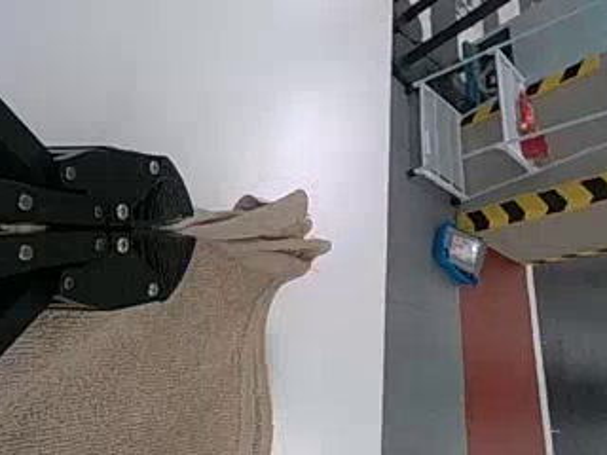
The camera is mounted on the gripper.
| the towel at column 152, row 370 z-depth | 266 mm |
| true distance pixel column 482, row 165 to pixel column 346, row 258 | 1956 mm |
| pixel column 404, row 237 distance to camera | 1858 mm |
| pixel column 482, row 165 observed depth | 2122 mm |
